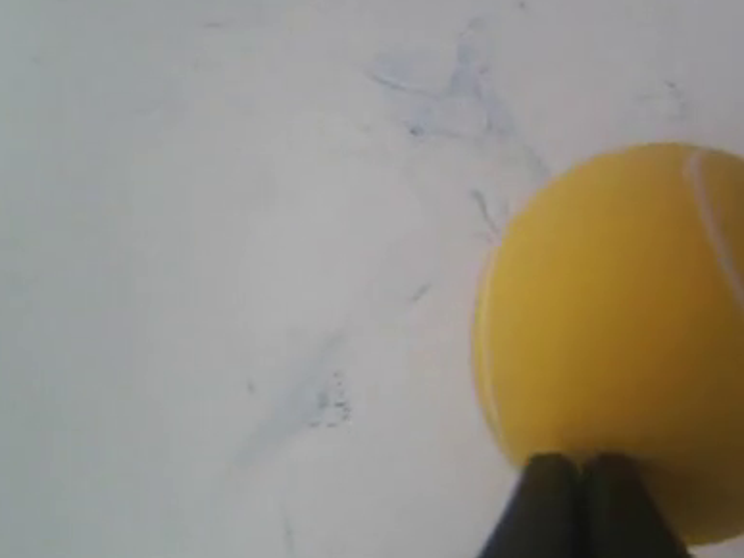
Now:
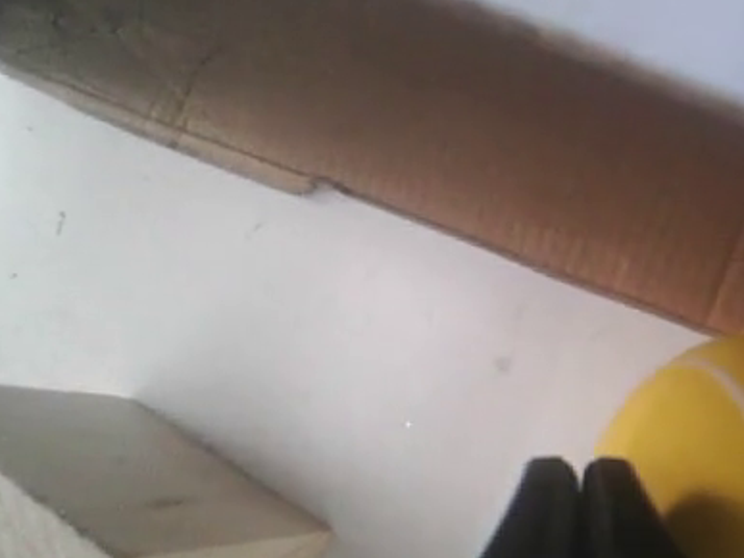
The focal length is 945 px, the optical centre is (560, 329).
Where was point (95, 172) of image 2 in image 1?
out of view
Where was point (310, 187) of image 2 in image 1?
out of view
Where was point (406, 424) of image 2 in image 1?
out of view
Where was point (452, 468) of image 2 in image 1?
out of view
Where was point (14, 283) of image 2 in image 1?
out of view
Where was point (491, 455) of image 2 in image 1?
out of view
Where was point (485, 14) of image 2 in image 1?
out of view
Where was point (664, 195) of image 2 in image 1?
out of view
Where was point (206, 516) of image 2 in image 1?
out of view
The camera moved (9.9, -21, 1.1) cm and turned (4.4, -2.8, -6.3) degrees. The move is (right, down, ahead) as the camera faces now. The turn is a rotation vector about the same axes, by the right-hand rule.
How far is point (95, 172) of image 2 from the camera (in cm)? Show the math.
In image 1: out of view, so can't triangulate
Depth ~ 23.1 cm
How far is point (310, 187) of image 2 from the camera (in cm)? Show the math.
In image 1: out of view, so can't triangulate
Depth ~ 20.9 cm
